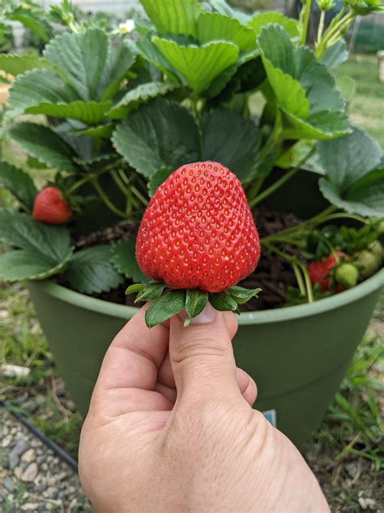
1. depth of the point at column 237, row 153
approximately 23.4 inches
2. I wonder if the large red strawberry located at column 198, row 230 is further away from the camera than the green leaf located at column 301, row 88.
no
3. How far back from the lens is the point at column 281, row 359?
approximately 21.3 inches
